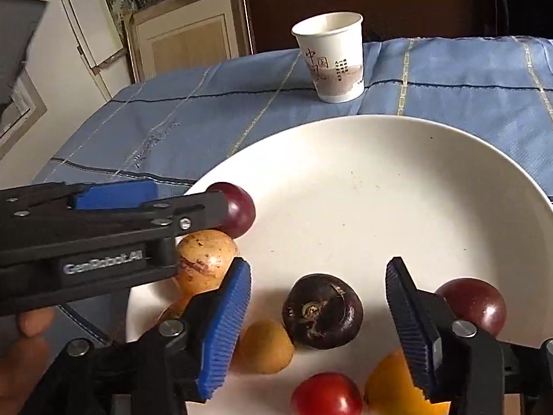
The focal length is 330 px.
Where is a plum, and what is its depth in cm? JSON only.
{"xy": [237, 210], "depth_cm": 20.6}
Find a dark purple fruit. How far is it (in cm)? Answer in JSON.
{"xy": [323, 310], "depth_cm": 15.2}
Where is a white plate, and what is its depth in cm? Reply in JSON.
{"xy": [371, 181], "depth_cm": 24.1}
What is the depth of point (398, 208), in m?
0.221
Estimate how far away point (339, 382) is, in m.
0.122
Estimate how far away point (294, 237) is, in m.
0.223
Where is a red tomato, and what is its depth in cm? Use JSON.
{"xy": [326, 402], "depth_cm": 11.5}
